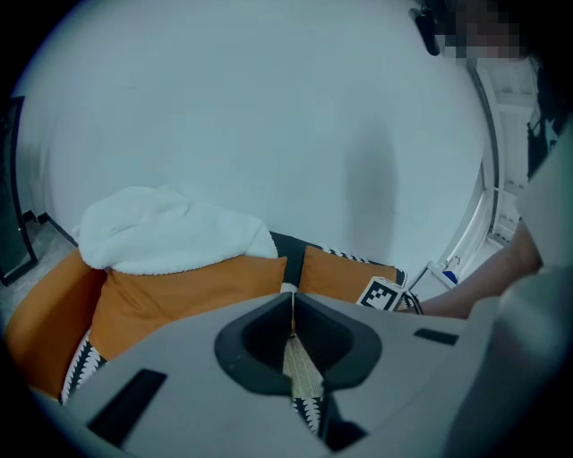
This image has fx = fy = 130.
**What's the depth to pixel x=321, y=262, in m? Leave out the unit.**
0.429

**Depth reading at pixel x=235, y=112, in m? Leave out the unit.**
0.307

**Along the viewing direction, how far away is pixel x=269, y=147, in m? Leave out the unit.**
0.368

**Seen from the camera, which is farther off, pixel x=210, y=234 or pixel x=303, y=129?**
pixel x=303, y=129

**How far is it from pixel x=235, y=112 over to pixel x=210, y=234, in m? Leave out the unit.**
0.357

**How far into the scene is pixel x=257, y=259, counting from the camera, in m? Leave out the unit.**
0.362

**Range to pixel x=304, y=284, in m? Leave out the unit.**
0.414

